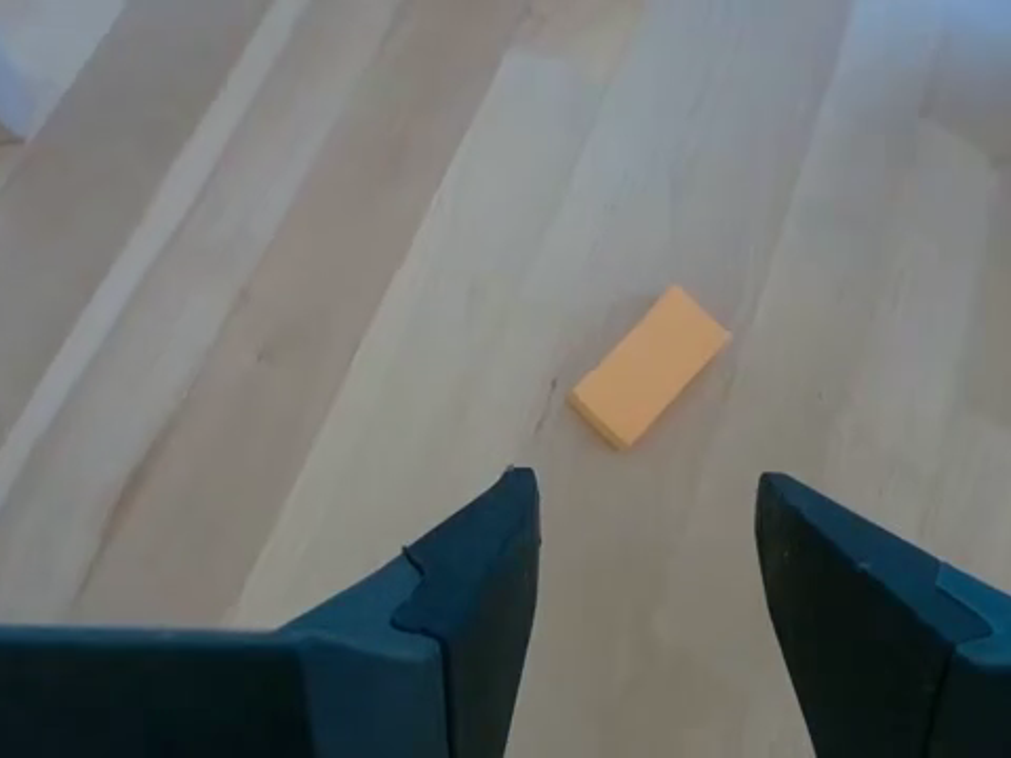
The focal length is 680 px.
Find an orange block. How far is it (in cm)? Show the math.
Location: (649, 367)
Endpoints: (592, 428), (704, 310)
Span in pixels = √((704 − 592)² + (428 − 310)²) = 163 px
True span ≈ 6.6 cm
Distance = focal length × true span / span in pixels = 680 × 6.6 / 163 = 27.5 cm
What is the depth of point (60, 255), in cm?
24.7
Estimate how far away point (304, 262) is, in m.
0.261
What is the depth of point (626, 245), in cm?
28.6
